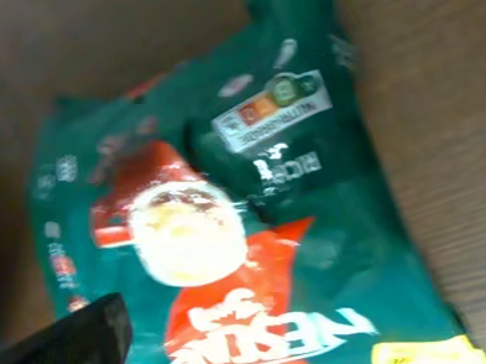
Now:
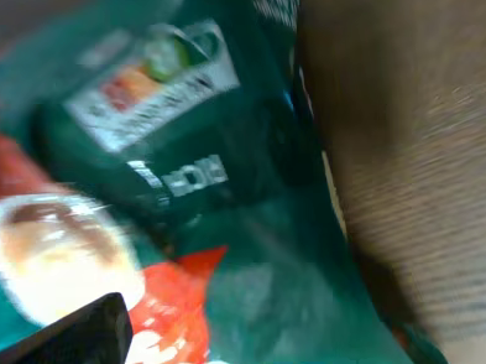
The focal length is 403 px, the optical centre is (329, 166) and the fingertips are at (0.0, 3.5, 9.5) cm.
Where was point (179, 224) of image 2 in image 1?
[277, 203]
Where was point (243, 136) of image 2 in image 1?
[333, 140]
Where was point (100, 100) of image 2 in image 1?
[236, 118]
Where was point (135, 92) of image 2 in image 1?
[262, 112]
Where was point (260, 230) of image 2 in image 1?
[339, 205]
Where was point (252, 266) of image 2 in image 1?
[331, 232]
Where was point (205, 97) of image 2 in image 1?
[310, 115]
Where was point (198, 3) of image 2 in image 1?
[305, 58]
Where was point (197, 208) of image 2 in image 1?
[292, 191]
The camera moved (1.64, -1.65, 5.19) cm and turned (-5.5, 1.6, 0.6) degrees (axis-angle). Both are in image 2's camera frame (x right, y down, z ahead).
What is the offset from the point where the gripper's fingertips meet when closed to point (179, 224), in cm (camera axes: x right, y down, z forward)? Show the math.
In image 1: (277, 203)
Lens distortion: small
Without the rotation = (277, 203) rotated by (5.5, -1.6, -0.6) degrees = (266, 165)
Parallax in x = 266 − 179 = 87 px
Pixels from centre = 266 − 329 = -63 px
Depth = (focal length × move right − pixels from centre × move ahead) / parallax = (403 × 1.64 − (-63) × 5.19) / 87 = (660.92 − (-326.97)) / 87 = 987.89 / 87 = 11.4 cm
Right of the camera = (x − centre x) × depth / focal length = (179 − 329) × 11.4 / 403 = -4.2 cm
Down from the camera = (y − centre y) × depth / focal length = (224 − 166) × 11.4 / 403 = 1.6 cm
From the fingertips = (right, down, depth) − fingertips = (-4.2, 1.6, 11.4) − (0.0, 3.5, 9.5) = (-4.2, -1.9, 1.9) cm
Would the fingertips close on that exact spot? no
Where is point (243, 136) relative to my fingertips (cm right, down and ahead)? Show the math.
In image 1: (333, 140)
Lens distortion: small
Without the rotation = (333, 140) rotated by (5.5, -1.6, -0.6) degrees = (321, 101)
Parallax in x = 321 − 243 = 78 px
Pixels from centre = 321 − 329 = -8 px
Depth = (focal length × move right − pixels from centre × move ahead) / parallax = (403 × 1.64 − (-8) × 5.19) / 78 = (660.92 − (-41.52)) / 78 = 702.44 / 78 = 9.0 cm
Right of the camera = (x − centre x) × depth / focal length = (243 − 329) × 9.0 / 403 = -1.9 cm
Down from the camera = (y − centre y) × depth / focal length = (136 − 166) × 9.0 / 403 = -0.7 cm
From the fingertips = (right, down, depth) − fingertips = (-1.9, -0.7, 9.0) − (0.0, 3.5, 9.5) = (-1.9, -4.2, -0.5) cm
Would the fingertips close on that exact spot? no
